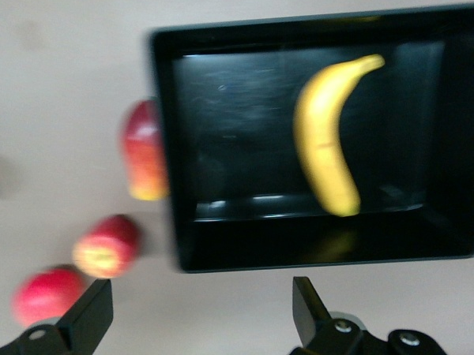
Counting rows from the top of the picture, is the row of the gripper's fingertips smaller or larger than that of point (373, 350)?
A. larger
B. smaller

B.

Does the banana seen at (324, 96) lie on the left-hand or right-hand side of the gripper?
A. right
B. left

A.

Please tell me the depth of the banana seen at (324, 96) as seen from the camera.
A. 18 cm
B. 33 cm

B.

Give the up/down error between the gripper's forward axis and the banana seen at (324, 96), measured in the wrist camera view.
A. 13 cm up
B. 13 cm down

A.

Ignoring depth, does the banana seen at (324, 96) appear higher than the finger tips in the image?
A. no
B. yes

B.

